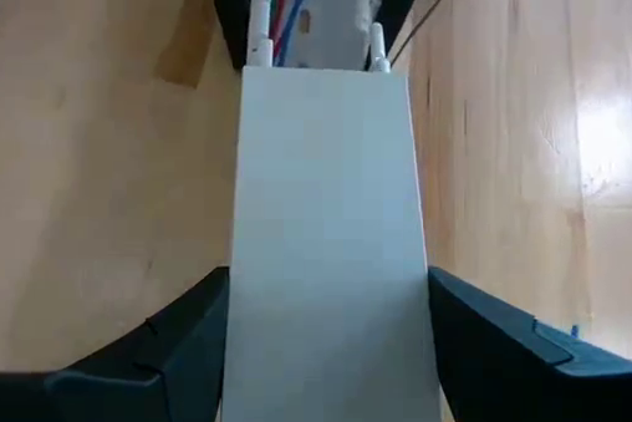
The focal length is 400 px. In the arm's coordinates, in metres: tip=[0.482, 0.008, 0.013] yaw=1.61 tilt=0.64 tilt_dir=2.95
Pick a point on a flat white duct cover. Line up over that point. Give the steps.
Flat white duct cover: pixel (327, 237)
Going straight down, the gripper lands at: (342, 289)
Error right in the picture ≈ -0.009 m
Error up in the picture ≈ 0.009 m
Picture right, in the arm's axes = (cos(yaw), sin(yaw)) = (cos(1.61), sin(1.61)) = (-0.039, 0.999)
Picture up, in the arm's axes = (-sin(yaw), cos(yaw)) = (-0.999, -0.039)
Move = error right × picture right + error up × picture up = -0.009 × (-0.039, 0.999) + 0.009 × (-0.999, -0.039) = (-0.009, -0.009) m
New position = tip + move = (0.482, 0.008) + (-0.009, -0.009) = (0.473, -0.001) m
Length of the move = √((-0.009)² + (-0.009)²) = 0.013 m
Lined up before moving (within 0.02 m)? 0.013 < 0.02, so yes
